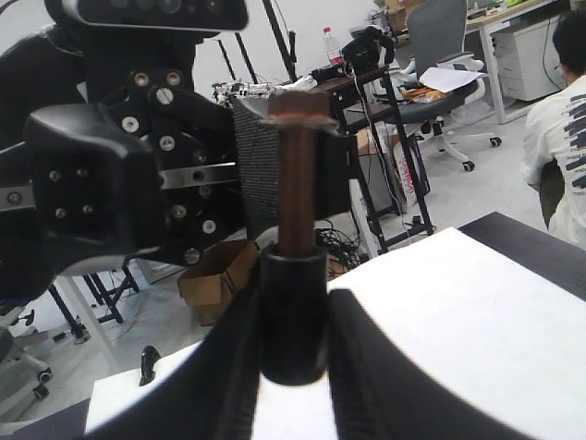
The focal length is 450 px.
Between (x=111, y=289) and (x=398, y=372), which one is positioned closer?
(x=398, y=372)

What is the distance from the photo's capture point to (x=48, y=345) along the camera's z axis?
2.600 metres

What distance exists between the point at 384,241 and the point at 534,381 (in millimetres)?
1753

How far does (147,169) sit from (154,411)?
50 millimetres

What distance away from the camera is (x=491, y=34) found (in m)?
3.255

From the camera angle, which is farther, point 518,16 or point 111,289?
point 518,16

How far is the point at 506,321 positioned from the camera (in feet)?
1.675

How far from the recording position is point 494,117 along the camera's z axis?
3321 millimetres

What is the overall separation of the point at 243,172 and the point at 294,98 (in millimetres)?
70

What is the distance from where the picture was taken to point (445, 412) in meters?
0.068

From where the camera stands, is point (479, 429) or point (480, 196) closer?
point (479, 429)

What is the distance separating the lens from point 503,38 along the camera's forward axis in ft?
10.590

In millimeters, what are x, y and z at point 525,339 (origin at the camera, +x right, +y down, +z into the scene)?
(240, 123, 478)

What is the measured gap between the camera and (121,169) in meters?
0.096

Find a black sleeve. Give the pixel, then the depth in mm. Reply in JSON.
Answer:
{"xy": [295, 311], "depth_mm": 111}

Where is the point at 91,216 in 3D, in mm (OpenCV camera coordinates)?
(-63, -1, 143)

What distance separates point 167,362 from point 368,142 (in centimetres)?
195.4

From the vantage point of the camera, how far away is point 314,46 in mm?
3947
